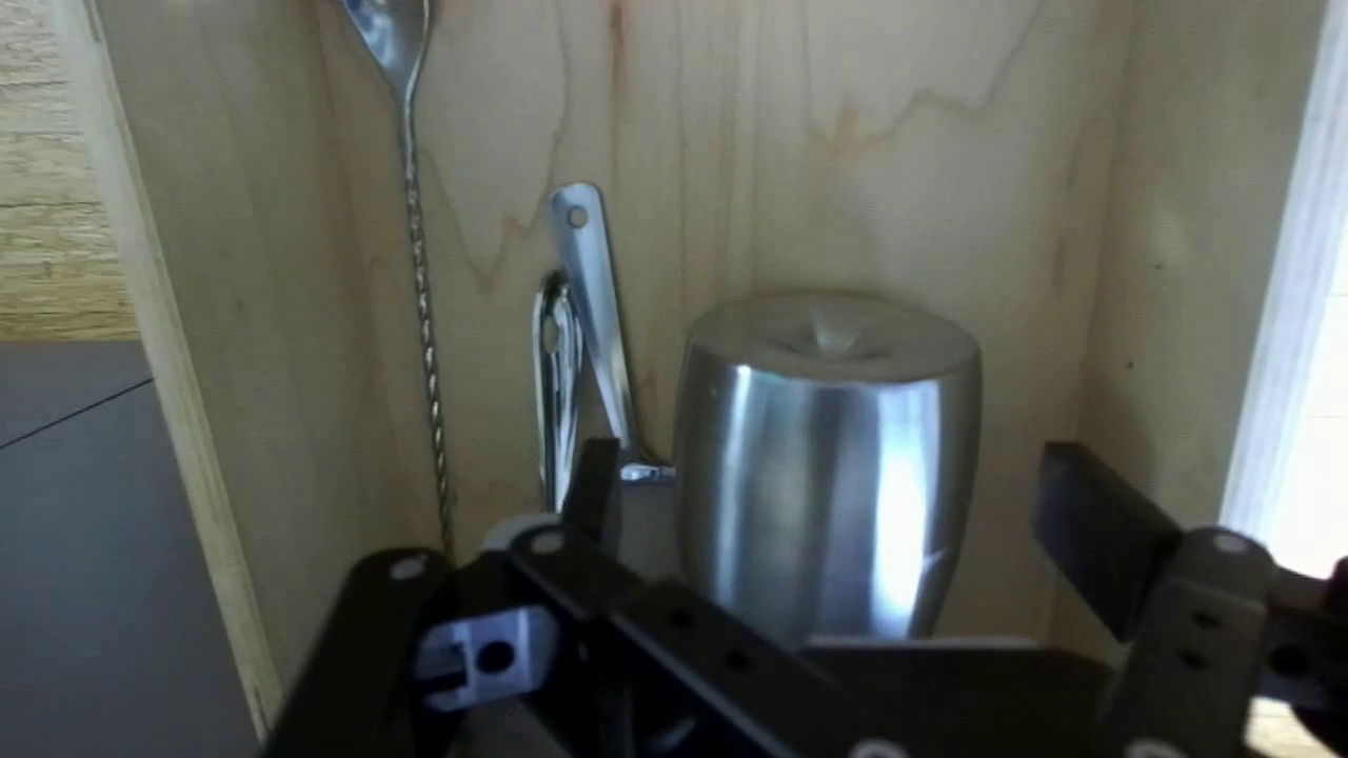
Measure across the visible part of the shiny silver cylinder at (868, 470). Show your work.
Real span ≈ 8.0 cm
Opposite edges: (677, 470), (973, 470)
Apparent span = 973 - 677 = 296 px
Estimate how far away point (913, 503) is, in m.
0.20
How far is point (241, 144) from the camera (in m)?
0.21
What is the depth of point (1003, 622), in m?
0.28
